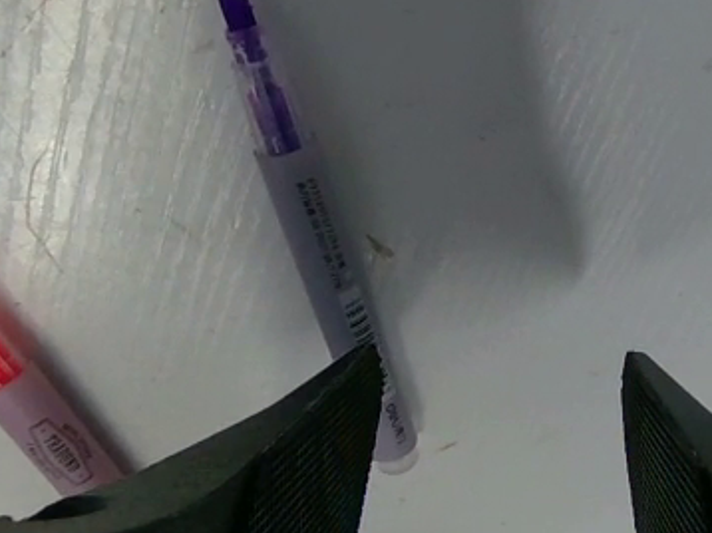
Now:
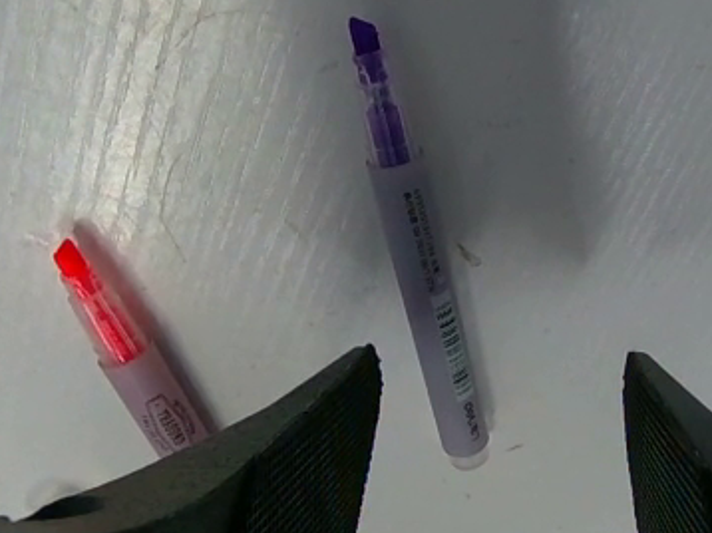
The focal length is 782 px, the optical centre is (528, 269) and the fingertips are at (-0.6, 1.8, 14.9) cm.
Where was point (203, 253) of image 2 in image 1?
[82, 261]
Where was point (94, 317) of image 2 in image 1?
out of view
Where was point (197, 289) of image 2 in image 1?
[79, 301]
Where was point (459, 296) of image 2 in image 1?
[372, 292]
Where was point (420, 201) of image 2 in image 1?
[317, 191]
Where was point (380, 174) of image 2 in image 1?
[270, 163]
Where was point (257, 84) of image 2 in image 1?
[123, 70]
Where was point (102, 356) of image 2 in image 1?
out of view
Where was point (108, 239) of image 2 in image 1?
out of view
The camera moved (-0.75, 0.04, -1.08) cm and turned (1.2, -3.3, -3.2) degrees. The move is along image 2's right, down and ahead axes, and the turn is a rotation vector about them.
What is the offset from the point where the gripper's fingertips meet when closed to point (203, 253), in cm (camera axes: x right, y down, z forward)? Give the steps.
Match in image 1: (82, 261)
Lens distortion: small
With the camera's turn undone = (82, 261) rotated by (-1.2, 3.3, 3.2) degrees = (141, 254)
Shift in x = 141 - 203 = -62 px
Pixels from centre = 141 - 528 = -387 px
Depth = (focal length * move right - pixels from centre * move ahead) / shift = (782 * (-0.75) - (-387) * (-1.08)) / (-62) = (-586.5 - 417.96) / (-62) = -1004.46 / (-62) = 16.2 cm
Right of the camera = (x - centre x) * depth / focal length = (203 - 528) * 16.2 / 782 = -6.7 cm
Down from the camera = (y - centre y) * depth / focal length = (253 - 269) * 16.2 / 782 = -0.3 cm
From the fingertips = (right, down, depth) - fingertips = (-6.7, -0.3, 16.2) - (-0.6, 1.8, 14.9) = (-6.1, -2.1, 1.3) cm
Would the fingertips close on that exact spot? no
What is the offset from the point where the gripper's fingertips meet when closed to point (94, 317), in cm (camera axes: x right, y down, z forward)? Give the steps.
Match in image 1: out of view, so can't triangulate
Depth by eye: about 15.2 cm
Right of the camera = (x - centre x) * depth / focal length = (94 - 528) * 15.2 / 782 = -8.4 cm
Down from the camera = (y - centre y) * depth / focal length = (317 - 269) * 15.2 / 782 = 0.9 cm
From the fingertips = (right, down, depth) - fingertips = (-8.4, 0.9, 15.2) - (-0.6, 1.8, 14.9) = (-7.8, -0.9, 0.3) cm
Would the fingertips close on that exact spot? no
